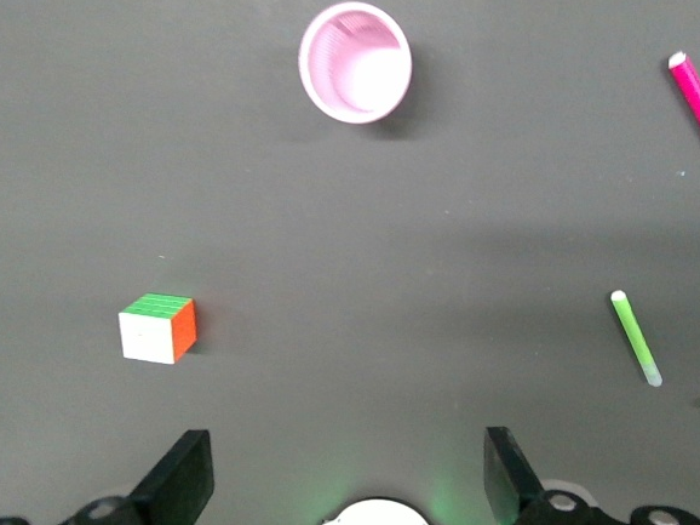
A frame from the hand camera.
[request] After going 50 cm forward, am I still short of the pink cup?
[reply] no
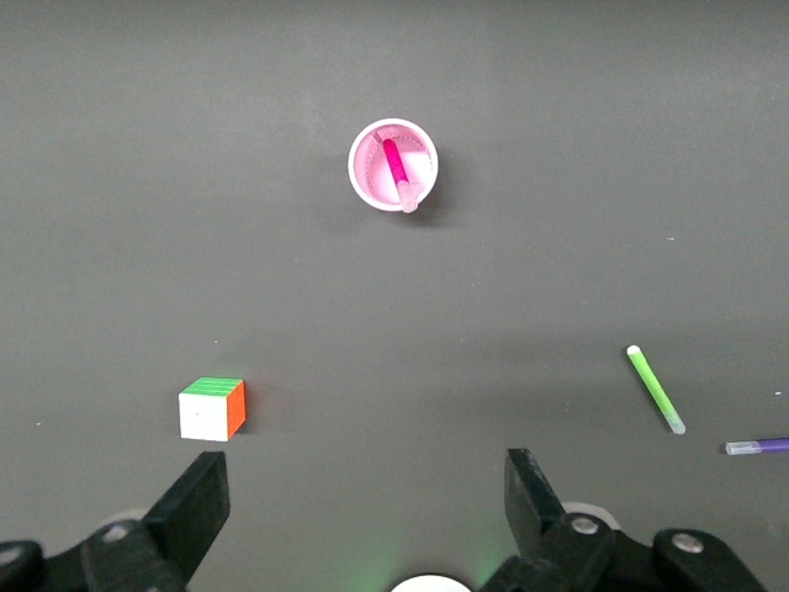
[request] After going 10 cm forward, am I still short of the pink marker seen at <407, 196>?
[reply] yes
